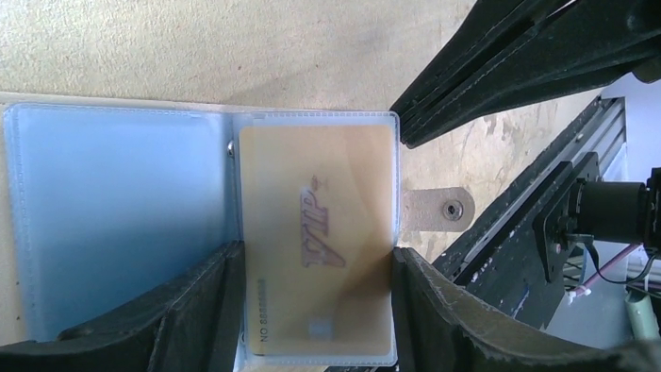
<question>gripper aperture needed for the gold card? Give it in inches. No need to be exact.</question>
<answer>I'd put it at 2in.</answer>
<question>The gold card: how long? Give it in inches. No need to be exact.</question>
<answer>Maybe 3in.</answer>
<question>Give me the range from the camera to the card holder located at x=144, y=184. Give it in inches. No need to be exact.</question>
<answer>Estimated at 5in.</answer>
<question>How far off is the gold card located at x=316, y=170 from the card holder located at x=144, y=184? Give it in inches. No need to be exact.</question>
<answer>About 2in apart.</answer>
